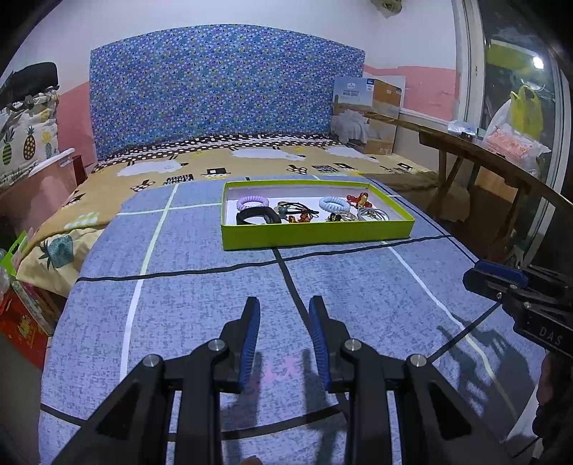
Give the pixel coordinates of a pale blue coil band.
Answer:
[333, 204]

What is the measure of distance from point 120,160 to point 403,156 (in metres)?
1.78

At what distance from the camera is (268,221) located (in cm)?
30.0

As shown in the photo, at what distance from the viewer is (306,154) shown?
1.05 m

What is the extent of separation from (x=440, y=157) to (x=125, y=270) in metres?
0.98

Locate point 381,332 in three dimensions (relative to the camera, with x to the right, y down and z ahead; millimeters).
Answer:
(87, 77, 171)

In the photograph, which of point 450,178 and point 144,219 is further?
point 450,178

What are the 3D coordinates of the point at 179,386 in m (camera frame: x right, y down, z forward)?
(-0.038, 0.052, 0.063)

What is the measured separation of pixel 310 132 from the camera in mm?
1460

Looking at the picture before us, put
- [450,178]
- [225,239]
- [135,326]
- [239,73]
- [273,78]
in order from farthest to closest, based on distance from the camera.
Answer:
[273,78]
[239,73]
[450,178]
[225,239]
[135,326]

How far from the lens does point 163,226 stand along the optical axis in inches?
11.45

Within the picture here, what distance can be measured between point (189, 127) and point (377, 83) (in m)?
1.19

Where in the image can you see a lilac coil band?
[252,202]

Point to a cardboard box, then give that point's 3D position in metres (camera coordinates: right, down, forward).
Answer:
(352, 95), at (0.452, -0.979, 1.138)

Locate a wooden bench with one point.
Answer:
(494, 161)

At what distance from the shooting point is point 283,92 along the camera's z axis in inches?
48.11

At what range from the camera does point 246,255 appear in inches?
9.75

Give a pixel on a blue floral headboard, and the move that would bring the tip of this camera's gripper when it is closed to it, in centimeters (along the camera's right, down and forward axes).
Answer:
(222,89), offset (-37.8, -101.0, 95.1)

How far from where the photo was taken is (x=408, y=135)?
3.930 ft

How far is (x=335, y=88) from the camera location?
4.119ft

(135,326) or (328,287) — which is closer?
(135,326)

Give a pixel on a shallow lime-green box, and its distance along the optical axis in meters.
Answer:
[315,234], 0.265 meters

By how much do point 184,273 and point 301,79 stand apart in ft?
5.07
